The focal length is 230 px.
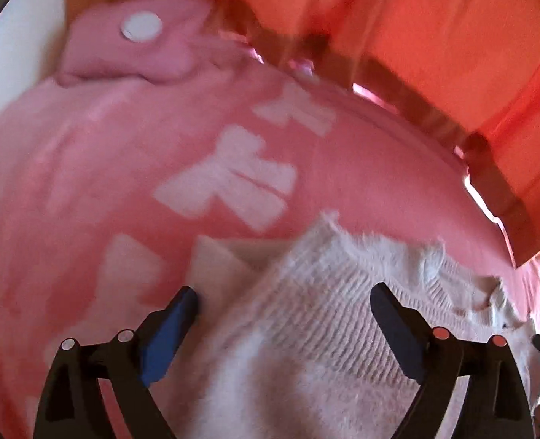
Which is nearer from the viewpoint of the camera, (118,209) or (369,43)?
(118,209)

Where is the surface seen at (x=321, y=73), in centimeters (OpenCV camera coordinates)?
(7.6, -22.2, 30.0)

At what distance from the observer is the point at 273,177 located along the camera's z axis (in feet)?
0.635

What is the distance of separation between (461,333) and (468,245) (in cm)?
13.2

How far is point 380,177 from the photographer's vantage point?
0.234 m

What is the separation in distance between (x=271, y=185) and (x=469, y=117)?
358mm

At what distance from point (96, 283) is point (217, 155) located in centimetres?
13.9

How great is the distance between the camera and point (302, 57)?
28.5cm

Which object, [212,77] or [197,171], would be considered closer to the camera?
[197,171]

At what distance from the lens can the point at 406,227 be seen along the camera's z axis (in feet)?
0.689

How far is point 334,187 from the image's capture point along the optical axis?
207 mm

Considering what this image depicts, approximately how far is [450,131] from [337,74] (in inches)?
8.63

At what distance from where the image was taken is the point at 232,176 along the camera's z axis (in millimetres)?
184

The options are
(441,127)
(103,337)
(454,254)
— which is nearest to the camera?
(103,337)

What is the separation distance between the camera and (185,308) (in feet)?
0.328

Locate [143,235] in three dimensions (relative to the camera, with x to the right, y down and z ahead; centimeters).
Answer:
(-8.6, 1.1, 14.3)

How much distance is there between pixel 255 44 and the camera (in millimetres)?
269

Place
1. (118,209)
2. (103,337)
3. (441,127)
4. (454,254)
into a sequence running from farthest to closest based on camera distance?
(441,127)
(454,254)
(118,209)
(103,337)

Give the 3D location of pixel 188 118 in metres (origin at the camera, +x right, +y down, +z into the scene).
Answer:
(-0.081, -0.098, 0.205)

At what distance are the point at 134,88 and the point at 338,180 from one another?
0.803 ft

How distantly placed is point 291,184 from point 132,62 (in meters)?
0.233

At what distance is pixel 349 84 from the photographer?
11.75 inches

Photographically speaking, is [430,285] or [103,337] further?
[430,285]
